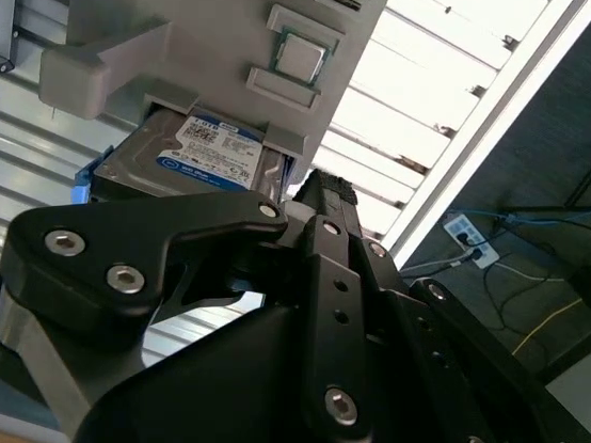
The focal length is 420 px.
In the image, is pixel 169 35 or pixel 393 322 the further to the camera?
pixel 169 35

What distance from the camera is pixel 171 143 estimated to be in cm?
27.7

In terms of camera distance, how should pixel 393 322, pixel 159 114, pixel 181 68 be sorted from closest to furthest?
1. pixel 393 322
2. pixel 159 114
3. pixel 181 68

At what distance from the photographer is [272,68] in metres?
0.330

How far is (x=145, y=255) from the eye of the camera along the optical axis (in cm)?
8.2

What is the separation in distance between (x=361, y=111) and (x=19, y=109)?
29.7cm

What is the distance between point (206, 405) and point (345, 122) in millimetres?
321

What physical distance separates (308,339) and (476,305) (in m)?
1.628

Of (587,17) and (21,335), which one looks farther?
(587,17)

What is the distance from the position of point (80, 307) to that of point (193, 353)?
20mm

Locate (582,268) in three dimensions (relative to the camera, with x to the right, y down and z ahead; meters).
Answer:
(0.963, 0.157, 1.393)

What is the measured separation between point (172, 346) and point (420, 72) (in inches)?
16.33

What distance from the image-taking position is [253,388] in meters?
0.071

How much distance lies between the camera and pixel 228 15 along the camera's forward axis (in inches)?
12.32

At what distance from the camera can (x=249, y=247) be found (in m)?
0.111

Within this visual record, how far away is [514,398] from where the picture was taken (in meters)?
0.095

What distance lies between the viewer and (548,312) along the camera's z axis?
5.050ft

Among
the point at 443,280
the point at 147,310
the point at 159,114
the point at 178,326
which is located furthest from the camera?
the point at 443,280

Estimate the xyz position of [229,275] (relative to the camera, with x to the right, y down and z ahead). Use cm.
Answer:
(-1.7, 1.4, 11.1)

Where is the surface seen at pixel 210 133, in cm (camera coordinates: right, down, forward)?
(-6.3, -6.5, 31.2)

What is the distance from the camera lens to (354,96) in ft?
1.143

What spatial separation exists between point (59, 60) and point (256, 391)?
19.9cm

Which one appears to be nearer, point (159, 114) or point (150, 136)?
point (150, 136)
